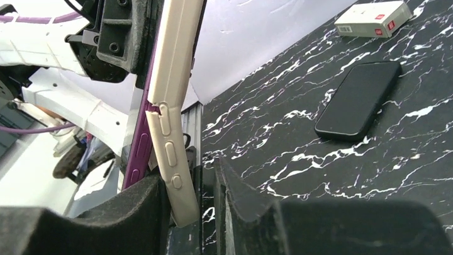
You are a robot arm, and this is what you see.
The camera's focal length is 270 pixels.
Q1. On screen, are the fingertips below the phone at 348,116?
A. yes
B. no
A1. A

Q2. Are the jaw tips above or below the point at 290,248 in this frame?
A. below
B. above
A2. B

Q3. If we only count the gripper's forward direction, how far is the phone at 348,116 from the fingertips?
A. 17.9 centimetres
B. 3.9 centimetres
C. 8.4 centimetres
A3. A

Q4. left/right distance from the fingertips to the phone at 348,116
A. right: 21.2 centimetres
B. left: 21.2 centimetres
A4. A

